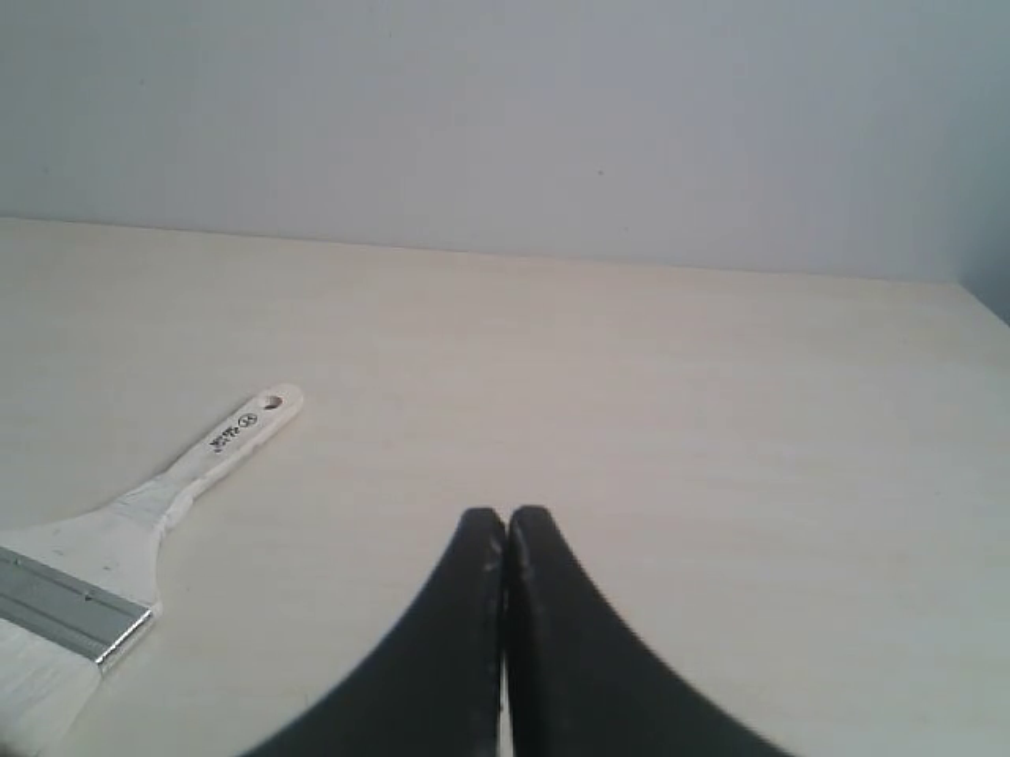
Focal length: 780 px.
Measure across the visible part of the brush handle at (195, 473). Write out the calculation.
Real size: about 12.0 cm
Edge pixels: (136, 519), (302, 393)
Size in pixels = sqrt((302 - 136)^2 + (519 - 393)^2) = 208 px
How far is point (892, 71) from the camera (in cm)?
59.6
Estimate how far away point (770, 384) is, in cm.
53.9
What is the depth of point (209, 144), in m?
0.634
